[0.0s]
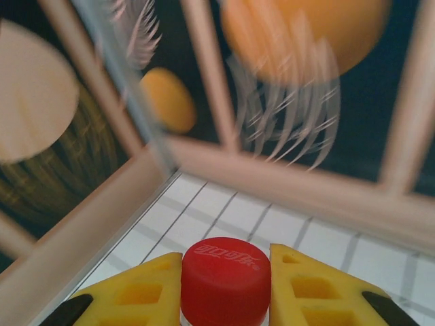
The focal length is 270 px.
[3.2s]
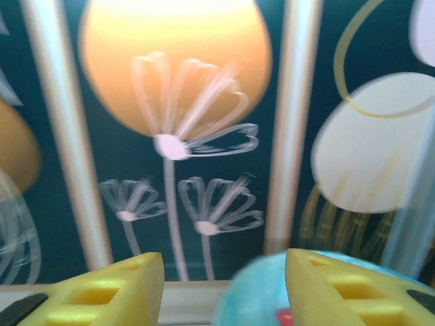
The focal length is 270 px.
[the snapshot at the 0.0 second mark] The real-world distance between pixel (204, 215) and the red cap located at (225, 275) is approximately 619 mm.
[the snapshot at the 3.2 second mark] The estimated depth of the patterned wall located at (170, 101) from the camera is 409 mm.
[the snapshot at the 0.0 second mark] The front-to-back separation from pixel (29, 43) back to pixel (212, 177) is 277 mm.
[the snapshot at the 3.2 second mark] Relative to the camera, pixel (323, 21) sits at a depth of 372 mm.
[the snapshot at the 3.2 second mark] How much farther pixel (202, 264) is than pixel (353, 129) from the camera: 104 mm.
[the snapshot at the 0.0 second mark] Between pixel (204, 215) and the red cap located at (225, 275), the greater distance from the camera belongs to pixel (204, 215).
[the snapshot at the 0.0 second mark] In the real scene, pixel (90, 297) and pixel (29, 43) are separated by 611 mm, point to point.
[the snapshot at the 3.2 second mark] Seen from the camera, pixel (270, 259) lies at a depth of 362 mm.
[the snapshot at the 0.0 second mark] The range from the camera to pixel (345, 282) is 66 mm.
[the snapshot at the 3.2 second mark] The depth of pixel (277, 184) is 474 mm.
